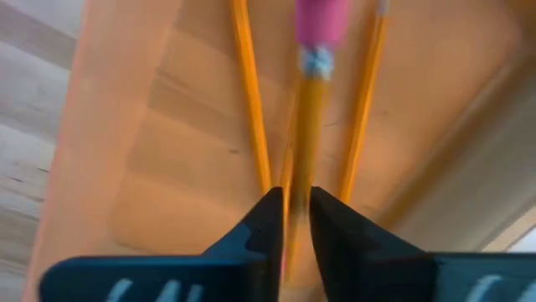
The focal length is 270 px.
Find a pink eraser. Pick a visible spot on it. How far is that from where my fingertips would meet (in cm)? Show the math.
Where the fingertips would meet: pixel (300, 198), depth ≈ 10.9 cm
Pink eraser: pixel (321, 13), depth ≈ 12.5 cm
Ahead = object depth - fingertip depth = 12.5 - 10.9 = 1.6 cm
Right of the fingertips ≈ 1.1 cm
Down from the fingertips ≈ -8.2 cm
Total distance = √(ahead² + right² + down²) = √(1.6² + 1.1² + (-8.2)²) = 8.4 cm
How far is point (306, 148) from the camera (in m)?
0.146
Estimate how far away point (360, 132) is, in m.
0.162
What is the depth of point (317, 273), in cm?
22.2
